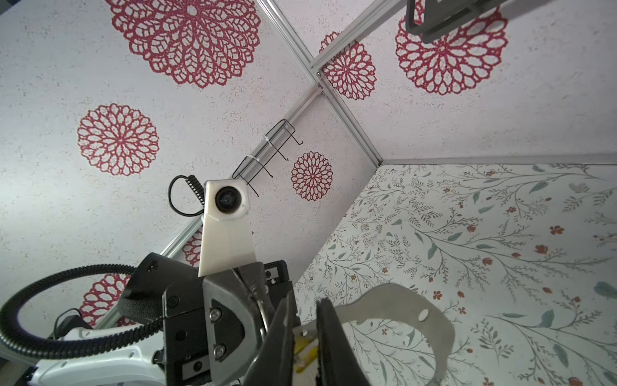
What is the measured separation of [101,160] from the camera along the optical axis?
0.540 meters

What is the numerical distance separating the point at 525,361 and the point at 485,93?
0.447 m

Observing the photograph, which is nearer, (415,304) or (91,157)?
(415,304)

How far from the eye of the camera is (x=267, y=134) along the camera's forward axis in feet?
2.263

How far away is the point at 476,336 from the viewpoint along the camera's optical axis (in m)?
0.337

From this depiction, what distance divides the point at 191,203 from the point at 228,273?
54.7cm

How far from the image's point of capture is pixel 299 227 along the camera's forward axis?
0.787m

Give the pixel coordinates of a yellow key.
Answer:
[305, 349]

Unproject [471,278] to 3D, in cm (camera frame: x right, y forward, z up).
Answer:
(29.9, 39.0, -15.4)

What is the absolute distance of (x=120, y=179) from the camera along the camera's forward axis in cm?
56.0

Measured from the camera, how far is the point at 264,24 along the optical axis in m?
0.678

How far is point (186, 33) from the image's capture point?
593 mm

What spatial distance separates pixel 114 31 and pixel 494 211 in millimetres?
951

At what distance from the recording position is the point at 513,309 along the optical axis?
32.8 centimetres

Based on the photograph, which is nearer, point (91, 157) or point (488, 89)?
point (488, 89)

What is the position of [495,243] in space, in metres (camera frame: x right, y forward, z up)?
(0.351, 0.400, -0.096)

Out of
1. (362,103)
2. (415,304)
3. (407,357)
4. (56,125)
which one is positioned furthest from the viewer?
(362,103)

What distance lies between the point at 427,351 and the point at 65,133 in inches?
34.46
